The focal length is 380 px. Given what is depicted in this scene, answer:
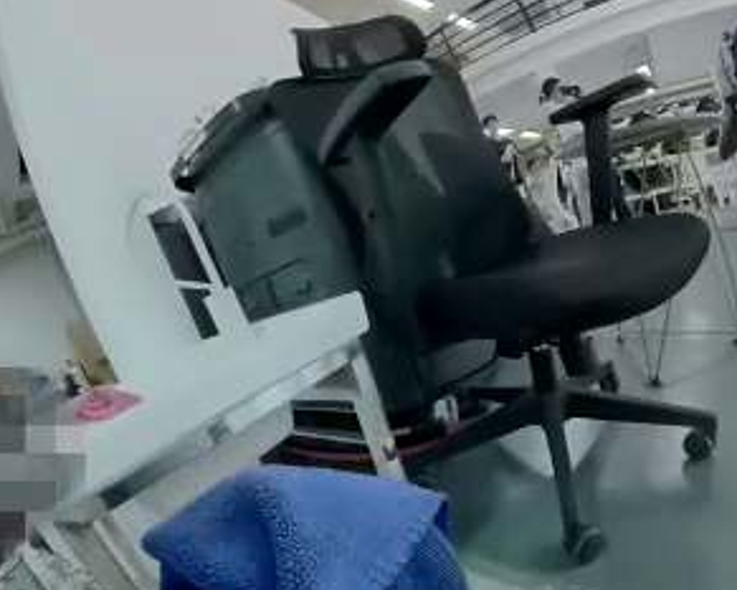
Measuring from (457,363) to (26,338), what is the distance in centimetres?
401.8

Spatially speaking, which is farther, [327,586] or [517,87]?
[517,87]

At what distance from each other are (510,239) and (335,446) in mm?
730

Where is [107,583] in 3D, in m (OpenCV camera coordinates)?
(-0.263, 0.277, 0.257)

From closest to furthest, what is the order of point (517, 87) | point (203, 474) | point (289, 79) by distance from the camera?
point (203, 474), point (289, 79), point (517, 87)

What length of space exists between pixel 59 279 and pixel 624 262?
446.1 cm

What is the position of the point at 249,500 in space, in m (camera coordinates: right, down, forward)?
(-0.031, 0.053, 0.087)

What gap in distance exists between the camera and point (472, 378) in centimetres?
113.0

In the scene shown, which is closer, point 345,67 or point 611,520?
point 611,520

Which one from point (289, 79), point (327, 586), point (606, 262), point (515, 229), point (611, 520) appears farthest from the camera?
point (515, 229)

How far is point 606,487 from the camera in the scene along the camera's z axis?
0.627 meters

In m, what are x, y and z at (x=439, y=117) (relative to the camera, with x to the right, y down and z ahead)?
(0.176, -0.438, 0.956)

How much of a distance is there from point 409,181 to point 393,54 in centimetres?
38.1

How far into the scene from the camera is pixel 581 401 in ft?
2.366

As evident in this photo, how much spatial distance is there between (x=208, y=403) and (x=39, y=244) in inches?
171.37

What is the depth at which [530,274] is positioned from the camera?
0.469 metres

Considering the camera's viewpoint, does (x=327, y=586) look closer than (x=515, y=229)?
Yes

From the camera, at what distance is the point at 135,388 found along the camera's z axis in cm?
80.0

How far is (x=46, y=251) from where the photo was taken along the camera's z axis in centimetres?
327.2

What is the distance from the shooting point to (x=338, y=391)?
1.898 feet

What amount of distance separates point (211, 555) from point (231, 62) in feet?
9.364

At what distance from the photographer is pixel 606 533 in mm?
519

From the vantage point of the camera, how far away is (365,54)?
932mm
